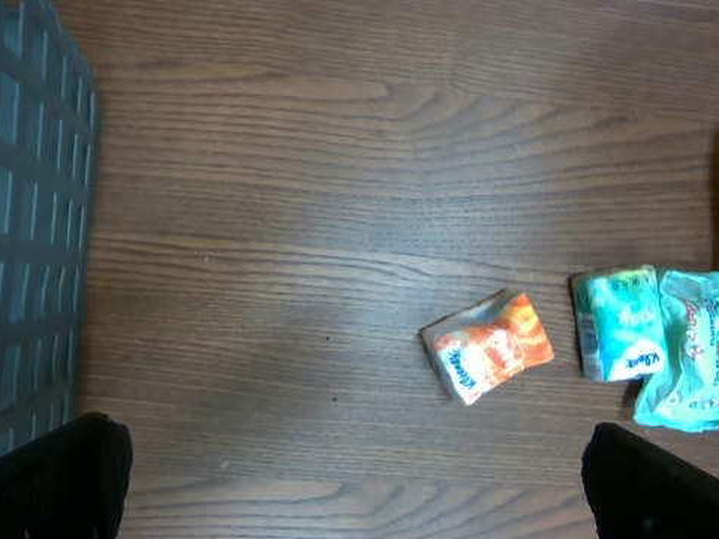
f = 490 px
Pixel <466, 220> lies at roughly 35.4 cm from the camera.
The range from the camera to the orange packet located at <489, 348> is 31.7 cm.
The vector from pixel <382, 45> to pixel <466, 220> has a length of 14.1 cm.
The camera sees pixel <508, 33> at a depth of 36.3 cm.
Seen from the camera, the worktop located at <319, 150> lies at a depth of 34.3 cm.
